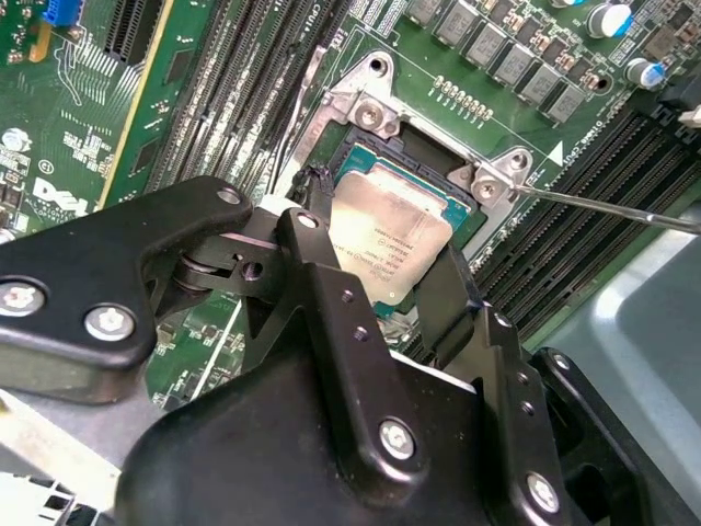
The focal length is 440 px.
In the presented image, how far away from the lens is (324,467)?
0.201 feet

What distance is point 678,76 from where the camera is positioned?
12.9 centimetres

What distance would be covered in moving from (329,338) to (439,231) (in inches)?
3.40

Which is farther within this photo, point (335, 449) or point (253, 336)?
point (253, 336)

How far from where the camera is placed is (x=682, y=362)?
0.137 m

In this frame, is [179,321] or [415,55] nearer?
[415,55]

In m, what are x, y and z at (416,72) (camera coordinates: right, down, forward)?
(0.021, -0.058, 0.134)

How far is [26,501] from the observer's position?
0.215 meters

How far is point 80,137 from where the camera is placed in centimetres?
14.8

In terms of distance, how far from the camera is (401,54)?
5.17 inches

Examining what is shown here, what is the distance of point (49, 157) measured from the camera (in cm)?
15.1

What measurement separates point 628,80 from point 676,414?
10.3 centimetres

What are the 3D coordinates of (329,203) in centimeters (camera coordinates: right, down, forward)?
(-0.6, -1.7, 13.2)

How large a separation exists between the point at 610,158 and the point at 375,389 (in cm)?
12.4

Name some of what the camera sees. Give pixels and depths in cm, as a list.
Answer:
- cpu [400, 225]: 15.0 cm
- thin retention lever [613, 209]: 10.6 cm

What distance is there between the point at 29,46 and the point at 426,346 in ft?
0.480

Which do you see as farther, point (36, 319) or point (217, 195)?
point (217, 195)

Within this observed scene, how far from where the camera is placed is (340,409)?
6.6 centimetres
